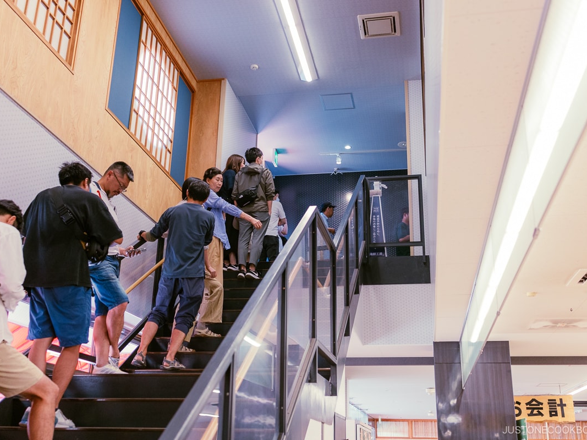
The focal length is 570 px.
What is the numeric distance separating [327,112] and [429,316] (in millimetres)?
3894

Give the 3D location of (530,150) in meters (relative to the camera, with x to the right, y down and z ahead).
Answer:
(1.08, -0.32, 2.58)

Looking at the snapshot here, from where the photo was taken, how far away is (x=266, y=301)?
2624 mm

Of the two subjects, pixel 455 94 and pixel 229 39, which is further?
pixel 229 39

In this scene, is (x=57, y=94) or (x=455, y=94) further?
(x=57, y=94)

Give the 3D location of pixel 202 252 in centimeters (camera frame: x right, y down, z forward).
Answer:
(-64, 23, 403)

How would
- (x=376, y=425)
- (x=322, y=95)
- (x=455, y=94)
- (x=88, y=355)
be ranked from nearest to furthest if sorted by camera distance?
1. (x=455, y=94)
2. (x=88, y=355)
3. (x=322, y=95)
4. (x=376, y=425)

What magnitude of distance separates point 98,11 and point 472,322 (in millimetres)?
4622

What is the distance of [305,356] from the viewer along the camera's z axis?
3.41 metres

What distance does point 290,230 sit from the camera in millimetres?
11777

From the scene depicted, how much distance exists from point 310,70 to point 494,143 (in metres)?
5.13

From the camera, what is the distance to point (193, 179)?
4.31 m

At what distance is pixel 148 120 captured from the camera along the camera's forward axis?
638cm

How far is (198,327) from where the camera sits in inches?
171

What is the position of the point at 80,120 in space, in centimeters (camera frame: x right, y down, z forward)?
(-181, -85, 490)

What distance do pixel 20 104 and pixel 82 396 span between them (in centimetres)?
206

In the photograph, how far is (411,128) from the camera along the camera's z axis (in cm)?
781

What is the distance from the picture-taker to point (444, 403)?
6827 millimetres

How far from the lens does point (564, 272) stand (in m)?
4.32

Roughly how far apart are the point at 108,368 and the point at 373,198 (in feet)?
13.2

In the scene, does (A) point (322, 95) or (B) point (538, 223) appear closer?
(B) point (538, 223)

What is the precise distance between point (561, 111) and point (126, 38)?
4801 mm

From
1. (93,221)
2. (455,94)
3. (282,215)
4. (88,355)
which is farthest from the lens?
(282,215)
